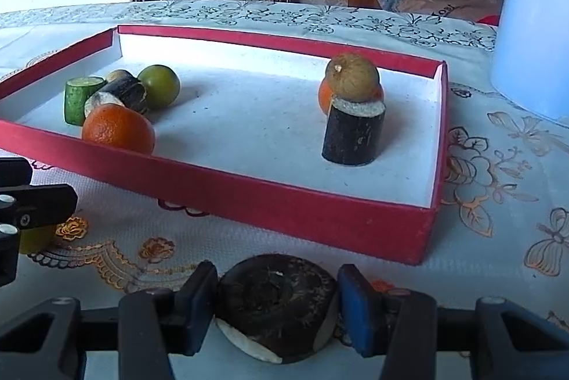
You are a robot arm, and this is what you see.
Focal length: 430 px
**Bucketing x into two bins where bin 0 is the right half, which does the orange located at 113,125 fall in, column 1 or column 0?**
column 1

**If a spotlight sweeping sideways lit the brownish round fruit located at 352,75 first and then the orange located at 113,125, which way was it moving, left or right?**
left

